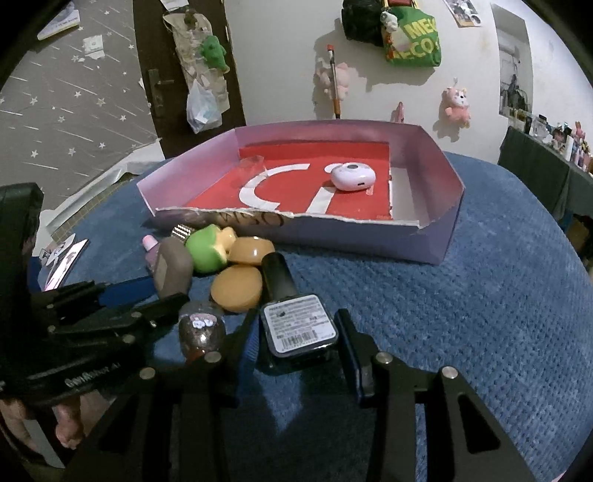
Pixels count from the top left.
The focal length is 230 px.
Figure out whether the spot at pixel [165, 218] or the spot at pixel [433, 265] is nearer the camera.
The spot at pixel [433, 265].
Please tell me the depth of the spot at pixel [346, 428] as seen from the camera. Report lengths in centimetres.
~9.1 centimeters.
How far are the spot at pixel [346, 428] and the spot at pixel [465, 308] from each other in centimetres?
~11.3 centimeters.
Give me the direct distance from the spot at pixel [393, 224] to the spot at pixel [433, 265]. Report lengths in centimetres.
~5.8 centimeters.
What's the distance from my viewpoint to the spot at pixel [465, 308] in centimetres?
~12.6 centimeters.
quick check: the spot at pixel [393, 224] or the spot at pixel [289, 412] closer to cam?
The spot at pixel [289, 412].
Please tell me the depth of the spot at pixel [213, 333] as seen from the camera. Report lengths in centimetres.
~12.1 centimeters.
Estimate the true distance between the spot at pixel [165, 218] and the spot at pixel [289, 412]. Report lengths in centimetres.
~22.0 centimeters.
